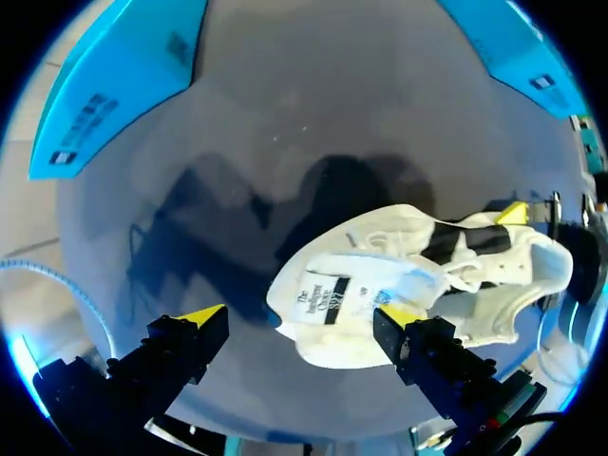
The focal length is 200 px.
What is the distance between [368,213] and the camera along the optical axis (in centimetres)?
16.3

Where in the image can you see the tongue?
(328, 300)

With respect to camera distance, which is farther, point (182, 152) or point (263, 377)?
point (263, 377)

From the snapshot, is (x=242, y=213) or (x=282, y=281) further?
(x=242, y=213)

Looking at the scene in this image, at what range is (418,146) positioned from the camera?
15.5 cm

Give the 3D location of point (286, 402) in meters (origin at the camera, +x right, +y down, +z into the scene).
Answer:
(-0.023, 0.250, 0.217)

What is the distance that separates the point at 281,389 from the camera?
213mm

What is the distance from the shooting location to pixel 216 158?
171 millimetres

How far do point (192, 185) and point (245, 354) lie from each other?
0.202 metres

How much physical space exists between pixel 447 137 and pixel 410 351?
201 millimetres

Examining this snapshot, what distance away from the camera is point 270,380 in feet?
0.691

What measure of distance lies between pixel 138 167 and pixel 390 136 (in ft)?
0.940

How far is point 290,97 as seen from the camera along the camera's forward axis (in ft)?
0.516

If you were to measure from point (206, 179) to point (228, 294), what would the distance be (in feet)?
0.388

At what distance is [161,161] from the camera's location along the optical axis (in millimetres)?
176

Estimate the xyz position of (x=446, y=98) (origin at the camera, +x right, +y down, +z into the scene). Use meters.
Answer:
(0.160, -0.148, 0.140)

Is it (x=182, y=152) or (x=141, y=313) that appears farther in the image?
(x=141, y=313)

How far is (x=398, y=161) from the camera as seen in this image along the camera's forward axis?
6.29 inches
